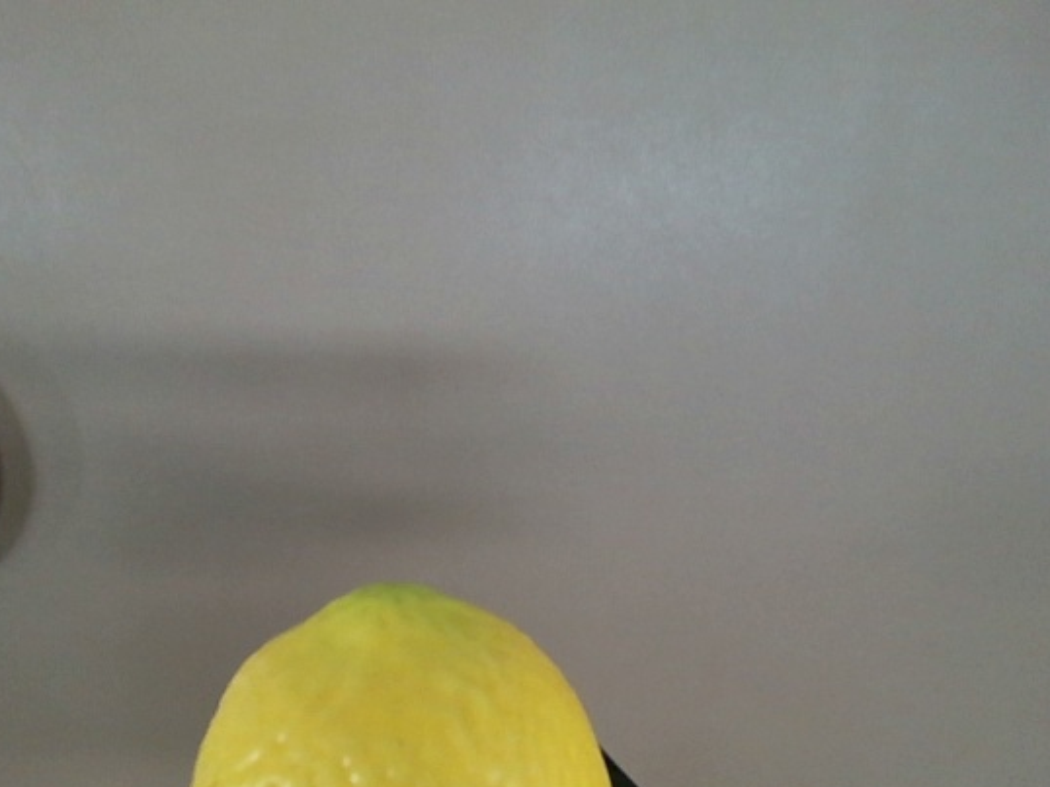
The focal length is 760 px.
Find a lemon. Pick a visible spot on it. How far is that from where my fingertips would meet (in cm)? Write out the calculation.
Where the fingertips would meet: at (431, 746), depth ≈ 16.4 cm
Lemon: at (401, 772), depth ≈ 10.1 cm
Forward = object depth − fingertip depth = 10.1 − 16.4 = -6.3 cm
Right of the fingertips ≈ 0.0 cm
Down from the fingertips ≈ -2.0 cm
Straight-line distance = √(forward² + right² + down²) = √((-6.3)² + 0.0² + (-2.0)²) = 6.6 cm
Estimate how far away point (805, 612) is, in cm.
52.9
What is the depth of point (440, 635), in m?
0.119
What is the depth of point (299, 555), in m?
0.533
